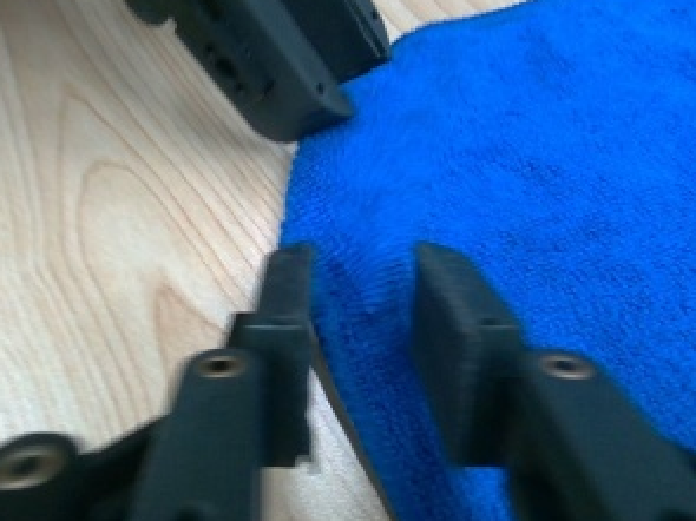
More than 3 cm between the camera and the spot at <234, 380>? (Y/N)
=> Y
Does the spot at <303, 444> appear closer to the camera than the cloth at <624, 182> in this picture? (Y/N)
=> Y
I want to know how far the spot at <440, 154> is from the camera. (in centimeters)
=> Depth: 14.0 cm.
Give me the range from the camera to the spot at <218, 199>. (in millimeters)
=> Close to 131 mm.
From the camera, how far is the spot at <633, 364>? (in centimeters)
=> Roughly 11.7 cm.
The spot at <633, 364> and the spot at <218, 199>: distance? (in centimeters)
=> Around 10.5 cm.
